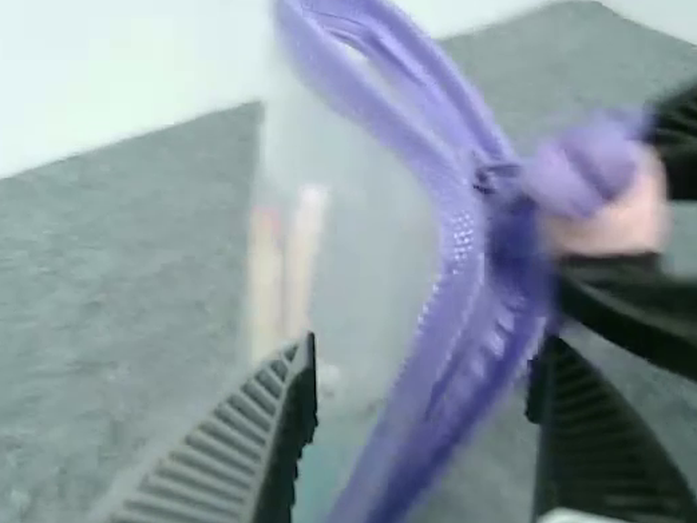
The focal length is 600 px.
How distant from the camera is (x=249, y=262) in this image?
39.8 centimetres

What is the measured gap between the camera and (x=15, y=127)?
46.7cm

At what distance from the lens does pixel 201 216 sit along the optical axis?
437 millimetres

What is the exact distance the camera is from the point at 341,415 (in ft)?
1.011

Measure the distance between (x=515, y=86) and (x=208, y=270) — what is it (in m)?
0.359

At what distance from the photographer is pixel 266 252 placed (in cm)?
40.4

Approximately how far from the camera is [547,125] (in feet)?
1.720

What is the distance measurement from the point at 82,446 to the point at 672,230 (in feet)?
1.268

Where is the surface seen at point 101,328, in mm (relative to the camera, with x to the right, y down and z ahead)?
(-145, 39, 359)

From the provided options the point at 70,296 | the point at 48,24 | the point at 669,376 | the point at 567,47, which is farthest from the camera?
the point at 567,47

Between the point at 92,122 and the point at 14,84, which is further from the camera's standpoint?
the point at 92,122

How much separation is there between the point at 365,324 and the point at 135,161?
0.261 metres

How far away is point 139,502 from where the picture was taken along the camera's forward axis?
79 mm

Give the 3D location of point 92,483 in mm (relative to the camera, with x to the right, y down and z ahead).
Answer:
(-118, 103, 286)

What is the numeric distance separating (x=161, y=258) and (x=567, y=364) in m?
0.329

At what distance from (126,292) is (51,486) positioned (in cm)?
12.7

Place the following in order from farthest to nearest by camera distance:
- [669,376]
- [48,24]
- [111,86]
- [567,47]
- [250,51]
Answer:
[567,47]
[250,51]
[111,86]
[48,24]
[669,376]

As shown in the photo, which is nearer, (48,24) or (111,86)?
(48,24)

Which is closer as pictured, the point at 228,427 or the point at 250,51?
the point at 228,427

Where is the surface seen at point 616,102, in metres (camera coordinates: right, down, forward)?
(0.247, -0.147, 0.552)

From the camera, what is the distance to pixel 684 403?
31.0 cm

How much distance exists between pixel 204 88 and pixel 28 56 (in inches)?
5.56

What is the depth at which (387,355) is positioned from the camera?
13.11 inches
